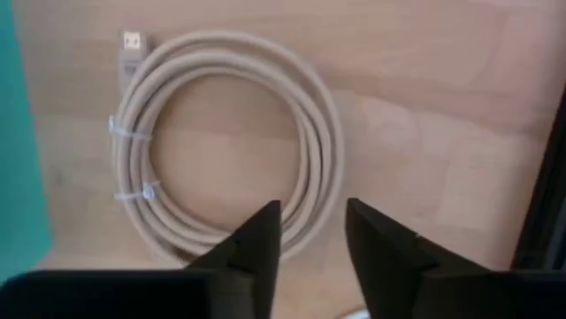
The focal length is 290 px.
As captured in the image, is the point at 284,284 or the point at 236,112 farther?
the point at 284,284

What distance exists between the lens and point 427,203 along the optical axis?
0.20 metres

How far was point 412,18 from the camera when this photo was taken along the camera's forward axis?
173mm

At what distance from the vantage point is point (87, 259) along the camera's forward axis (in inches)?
7.88

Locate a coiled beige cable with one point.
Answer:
(225,146)

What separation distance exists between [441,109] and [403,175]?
49 mm

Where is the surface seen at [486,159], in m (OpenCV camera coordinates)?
(0.138, -0.002, 0.192)

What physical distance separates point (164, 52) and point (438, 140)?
182 millimetres

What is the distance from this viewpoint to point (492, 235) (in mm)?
204

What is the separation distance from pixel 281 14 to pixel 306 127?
69mm

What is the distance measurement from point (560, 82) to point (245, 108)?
0.20m

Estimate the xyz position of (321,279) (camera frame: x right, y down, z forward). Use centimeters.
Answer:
(2.8, 8.6, 20.7)

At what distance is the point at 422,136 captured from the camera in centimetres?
18.8

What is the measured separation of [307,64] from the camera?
172 mm

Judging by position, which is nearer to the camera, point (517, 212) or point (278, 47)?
point (278, 47)

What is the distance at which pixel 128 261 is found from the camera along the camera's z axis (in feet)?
0.66

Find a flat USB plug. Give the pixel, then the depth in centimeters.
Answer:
(133, 42), 17.0 centimeters

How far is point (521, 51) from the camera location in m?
0.18

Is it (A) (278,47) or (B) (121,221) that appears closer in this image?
(A) (278,47)
